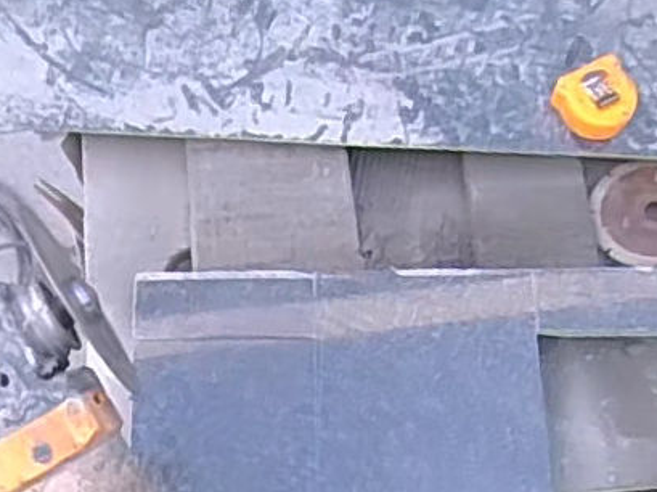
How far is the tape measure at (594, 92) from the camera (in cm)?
72.0
